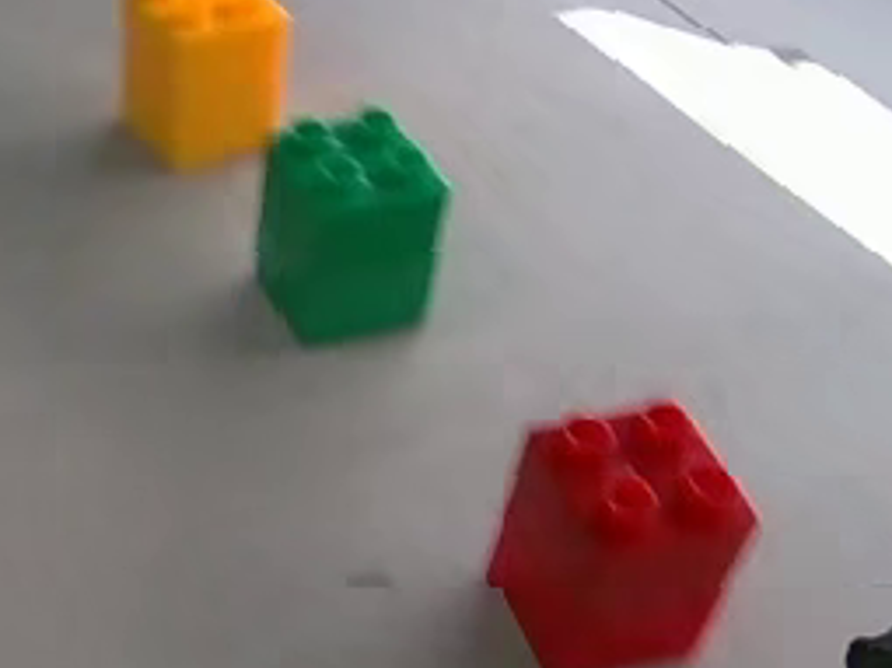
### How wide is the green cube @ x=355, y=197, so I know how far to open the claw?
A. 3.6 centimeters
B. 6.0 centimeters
A.

